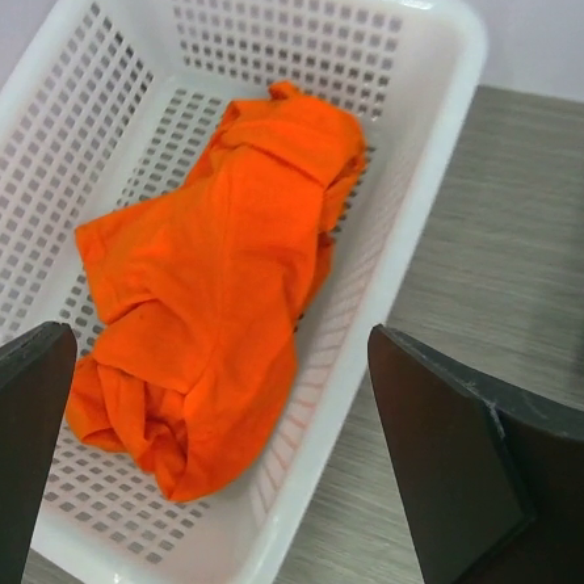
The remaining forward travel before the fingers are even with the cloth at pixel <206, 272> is 11.3 cm.
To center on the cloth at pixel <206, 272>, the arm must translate left.
